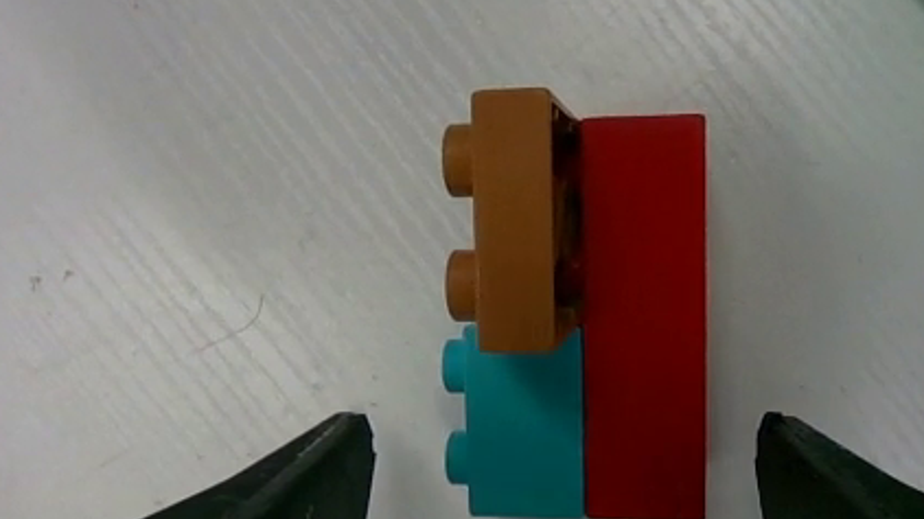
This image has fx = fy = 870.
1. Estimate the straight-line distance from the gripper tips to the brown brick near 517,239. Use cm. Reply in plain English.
Distance from the fingertips to the brown brick near 517,239: 5.4 cm.
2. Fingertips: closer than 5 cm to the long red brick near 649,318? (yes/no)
Yes
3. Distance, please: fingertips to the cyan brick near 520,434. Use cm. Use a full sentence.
The cyan brick near 520,434 sits 1.3 cm from the gripper's fingertips.
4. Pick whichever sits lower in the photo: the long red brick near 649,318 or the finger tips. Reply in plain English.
In the photo, the finger tips appear lower than the long red brick near 649,318.
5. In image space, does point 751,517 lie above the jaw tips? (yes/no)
No.
